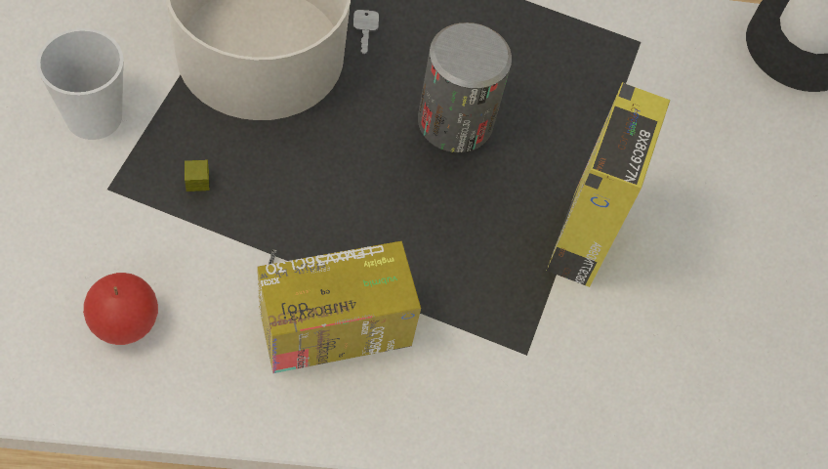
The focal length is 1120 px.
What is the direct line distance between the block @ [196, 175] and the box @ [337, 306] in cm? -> 20.7 cm
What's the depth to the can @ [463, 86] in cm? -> Maybe 98.1 cm.
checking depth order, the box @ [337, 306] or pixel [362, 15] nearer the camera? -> Closer: the box @ [337, 306]
